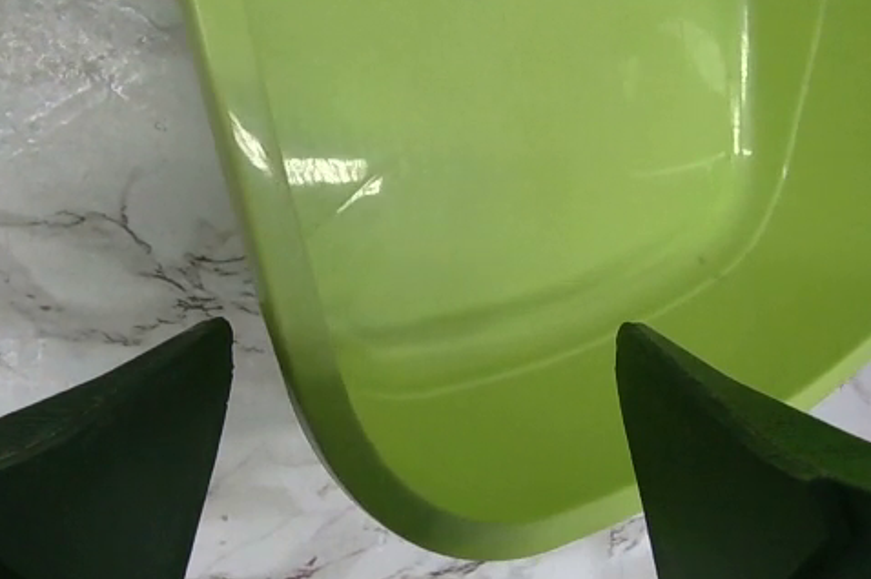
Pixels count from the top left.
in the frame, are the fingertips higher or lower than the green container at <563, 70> lower
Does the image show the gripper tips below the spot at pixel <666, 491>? no
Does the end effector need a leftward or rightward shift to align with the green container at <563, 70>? right
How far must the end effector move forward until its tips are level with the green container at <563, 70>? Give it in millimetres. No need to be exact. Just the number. 142
